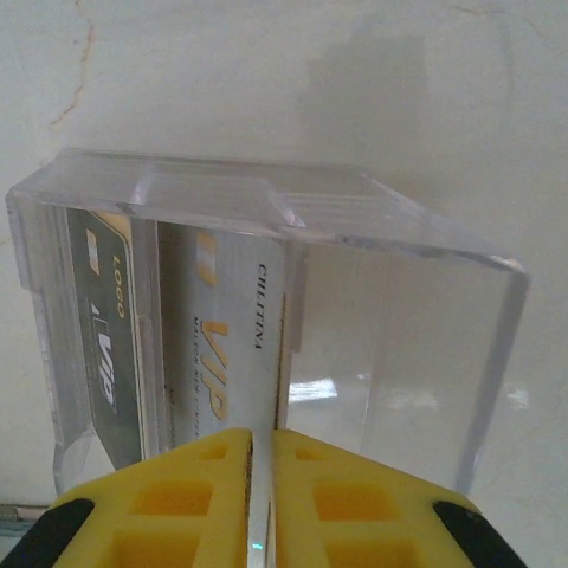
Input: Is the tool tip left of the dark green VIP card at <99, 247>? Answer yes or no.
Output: no
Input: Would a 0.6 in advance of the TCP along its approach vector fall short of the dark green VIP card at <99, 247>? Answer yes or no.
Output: yes
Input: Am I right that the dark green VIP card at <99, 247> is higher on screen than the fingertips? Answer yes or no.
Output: yes
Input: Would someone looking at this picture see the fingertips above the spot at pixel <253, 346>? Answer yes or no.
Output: no
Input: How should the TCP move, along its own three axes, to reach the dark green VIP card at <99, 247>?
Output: 1.6 in to the left, 1.1 in up and 1.4 in forward
